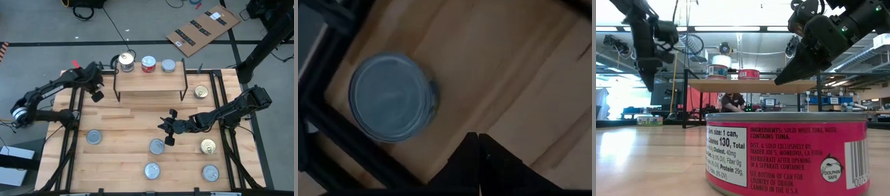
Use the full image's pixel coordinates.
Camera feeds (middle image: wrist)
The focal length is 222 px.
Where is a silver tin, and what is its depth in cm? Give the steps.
Position in the image: (388, 96)
Edges: (359, 66), (420, 129)
Size in the image = sqrt((420 - 359)^2 + (129 - 66)^2) = 88 px
Real size: about 8.6 cm
Distance = focal length * real size / size in the image = 222 * 8.6 / 88 = 21.7 cm
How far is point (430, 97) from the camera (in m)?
0.211
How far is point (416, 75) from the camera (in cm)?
20.9
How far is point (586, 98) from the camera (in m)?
0.205
